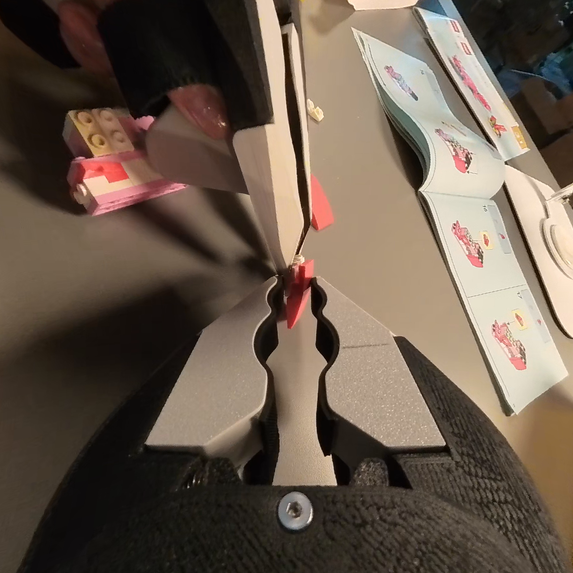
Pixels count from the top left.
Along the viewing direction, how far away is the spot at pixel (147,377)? 12.0 centimetres.
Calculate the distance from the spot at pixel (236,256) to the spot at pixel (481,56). 61.3 centimetres.
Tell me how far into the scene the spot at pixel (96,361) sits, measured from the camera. 11.4 centimetres.
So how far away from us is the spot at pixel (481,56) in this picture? 50.4 centimetres.
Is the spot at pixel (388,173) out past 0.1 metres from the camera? Yes.
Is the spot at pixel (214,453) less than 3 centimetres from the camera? No.
